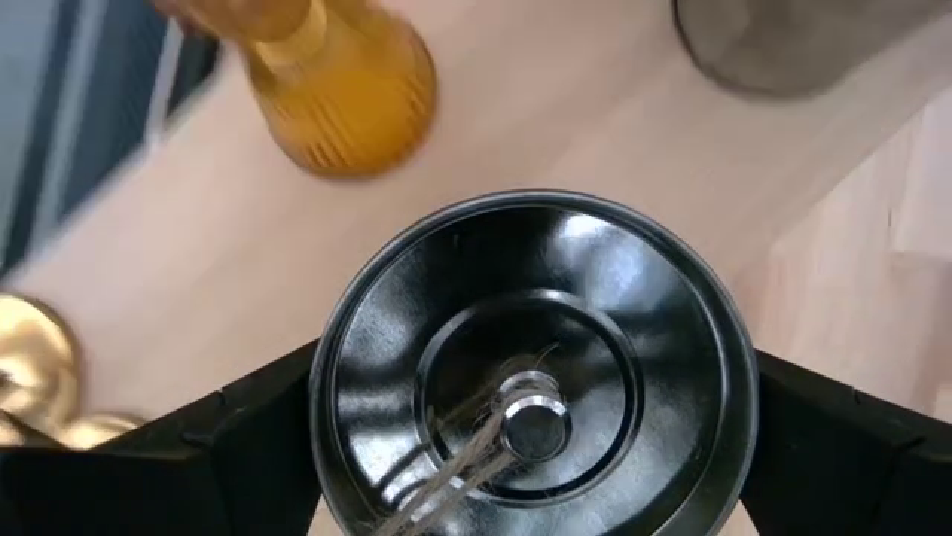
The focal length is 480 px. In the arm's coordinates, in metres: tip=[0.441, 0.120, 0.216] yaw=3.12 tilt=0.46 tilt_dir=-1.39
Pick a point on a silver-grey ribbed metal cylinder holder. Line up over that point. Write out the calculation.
Silver-grey ribbed metal cylinder holder: at (528, 374)
Going straight down, the gripper lands at: (524, 356)
Error right in the image ≈ 0.001 m
Error up in the image ≈ 0.000 m
Image right, in the arm's axes = (cos(yaw), sin(yaw)) = (cos(3.12), sin(3.12)) = (-1.000, 0.022)
Image up, in the arm's axes = (-sin(yaw), cos(yaw)) = (-0.022, -1.000)
Move = error right * image right + error up * image up = 0.001 * (-1.000, 0.022) + 0.000 * (-0.022, -1.000) = (-0.001, 0.000) m
Goal = tip + move = (0.441, 0.120) + (-0.001, 0.000) = (0.440, 0.120) m
Distance to move = sqrt((-0.001)^2 + 0.000^2) = 0.001 m
Lined up already (within 0.02 m)? 0.001 < 0.02, so yes
